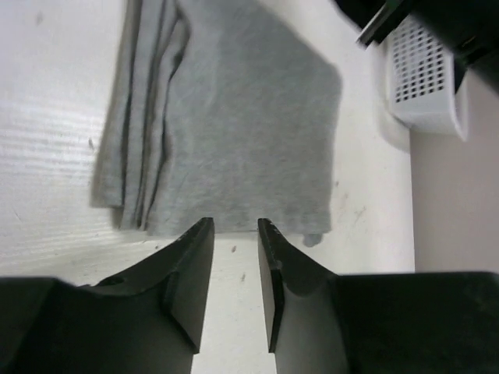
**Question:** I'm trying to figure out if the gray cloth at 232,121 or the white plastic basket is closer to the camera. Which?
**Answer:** gray cloth

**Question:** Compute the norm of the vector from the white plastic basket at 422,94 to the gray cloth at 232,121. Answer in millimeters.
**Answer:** 435

